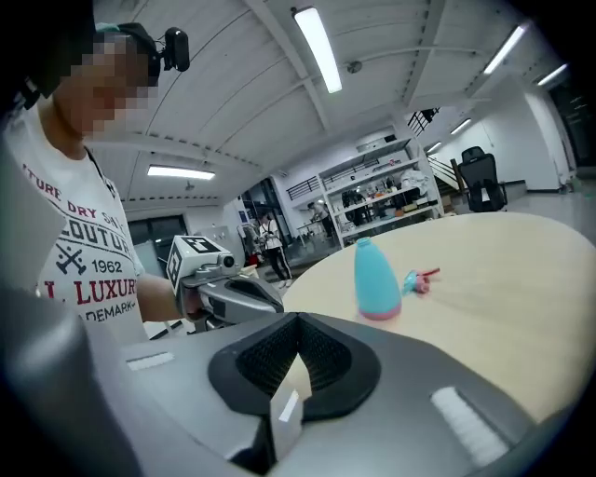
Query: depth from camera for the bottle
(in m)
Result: 0.22 meters.
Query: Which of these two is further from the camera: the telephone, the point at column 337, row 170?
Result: Not in this picture.
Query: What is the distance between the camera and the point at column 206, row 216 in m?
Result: 3.70 meters.
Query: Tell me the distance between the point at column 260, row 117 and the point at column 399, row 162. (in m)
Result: 2.55 meters.
